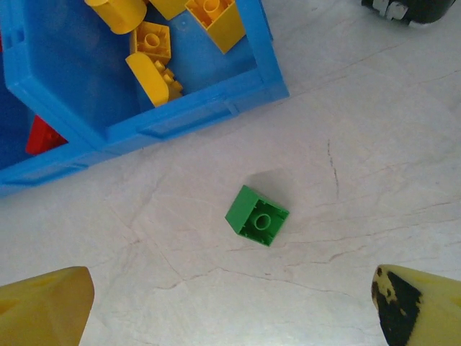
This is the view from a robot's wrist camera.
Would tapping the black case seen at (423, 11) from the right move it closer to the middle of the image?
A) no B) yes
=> B
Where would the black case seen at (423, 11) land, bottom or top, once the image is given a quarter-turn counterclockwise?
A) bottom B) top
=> B
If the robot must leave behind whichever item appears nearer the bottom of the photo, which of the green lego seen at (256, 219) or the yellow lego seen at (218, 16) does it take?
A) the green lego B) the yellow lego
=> B
